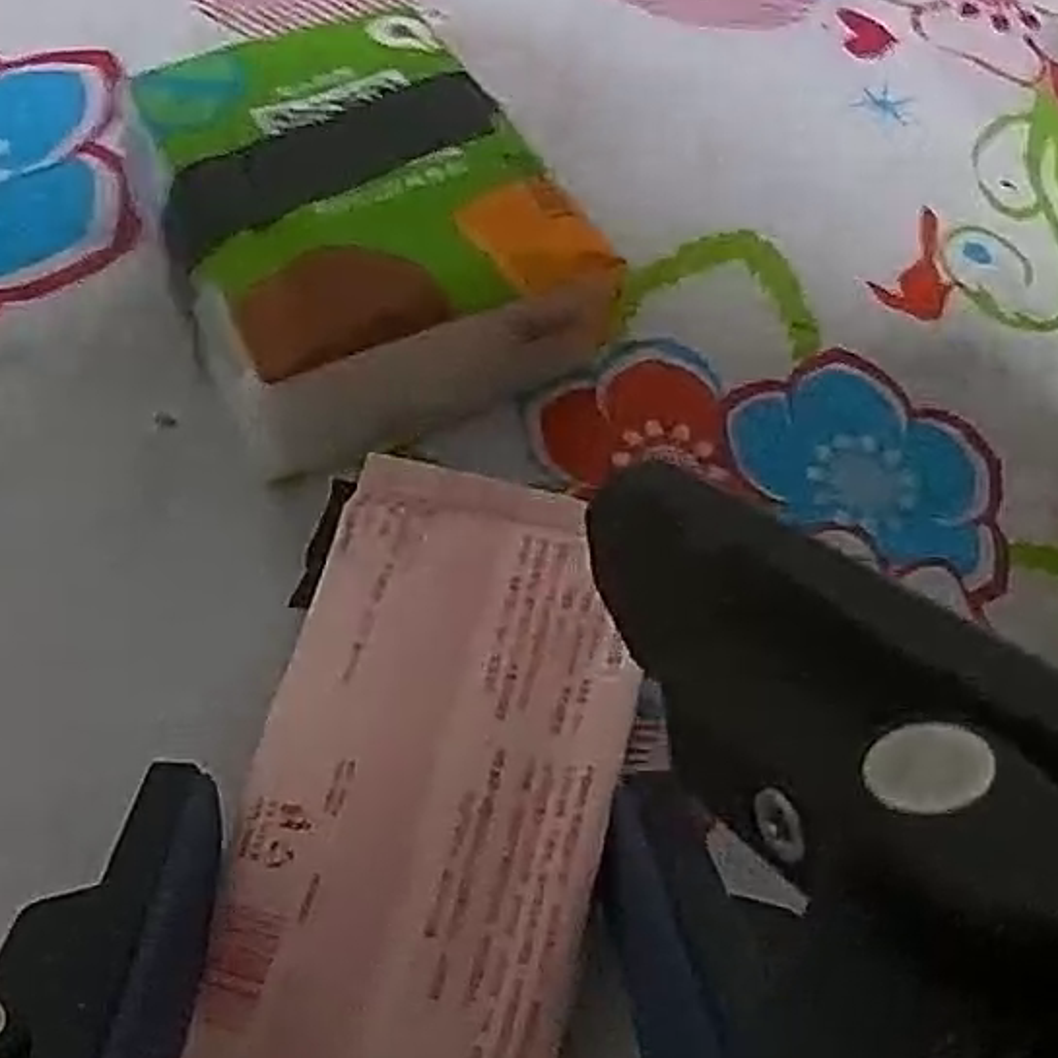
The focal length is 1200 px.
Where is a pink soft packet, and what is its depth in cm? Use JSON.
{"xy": [383, 1012], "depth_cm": 10.9}
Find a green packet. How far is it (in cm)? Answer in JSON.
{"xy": [383, 266], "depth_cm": 15.2}
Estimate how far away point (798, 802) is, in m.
0.064
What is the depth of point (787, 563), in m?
0.077
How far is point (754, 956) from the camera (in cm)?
8.4
